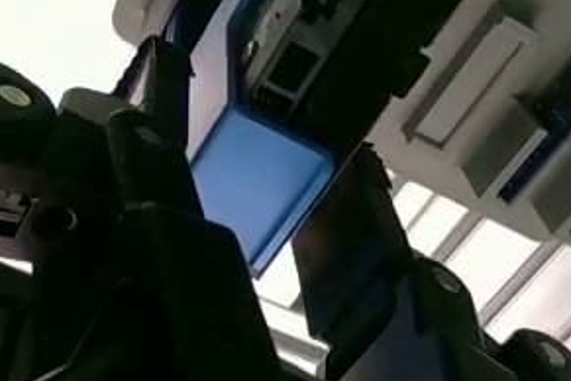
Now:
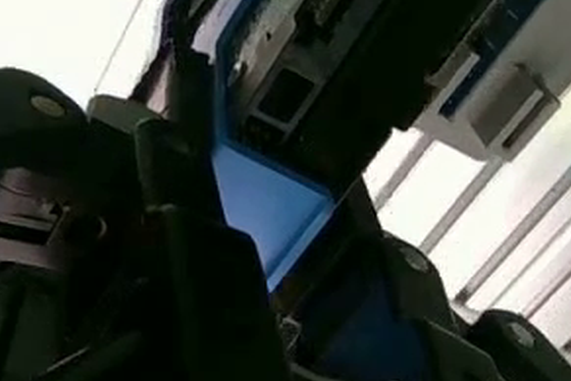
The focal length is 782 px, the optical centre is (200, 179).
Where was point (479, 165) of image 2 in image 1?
[538, 244]
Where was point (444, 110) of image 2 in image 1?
[503, 194]
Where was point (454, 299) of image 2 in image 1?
out of view
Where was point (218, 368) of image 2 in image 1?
on the gripper
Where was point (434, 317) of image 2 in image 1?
on the gripper
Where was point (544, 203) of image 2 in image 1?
out of view
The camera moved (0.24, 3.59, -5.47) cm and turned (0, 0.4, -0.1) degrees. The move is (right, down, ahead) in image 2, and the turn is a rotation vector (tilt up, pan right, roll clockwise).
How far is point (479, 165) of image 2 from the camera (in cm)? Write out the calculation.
In image 1: (538, 244)
Lens distortion: small
Without the rotation = (538, 244) rotated by (0, -0.4, 0.1) degrees = (531, 244)
Parallax in y = 244 - 165 = 79 px
Pixels from centre = 244 - 179 = 65 px
Depth = (focal length * move down - pixels from centre * move ahead) / parallax = (782 * 3.59 - 65 * (-5.47)) / 79 = (2807.38 - (-355.55)) / 79 = 3162.93 / 79 = 40.0 cm
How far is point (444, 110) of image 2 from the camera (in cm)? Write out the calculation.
In image 1: (503, 194)
Lens distortion: small
Without the rotation = (503, 194) rotated by (0, -0.4, 0.1) degrees = (497, 194)
Parallax in y = 194 - 110 = 84 px
Pixels from centre = 194 - 179 = 15 px
Depth = (focal length * move down - pixels from centre * move ahead) / parallax = (782 * 3.59 - 15 * (-5.47)) / 84 = (2807.38 - (-82.05)) / 84 = 2889.43 / 84 = 34.4 cm
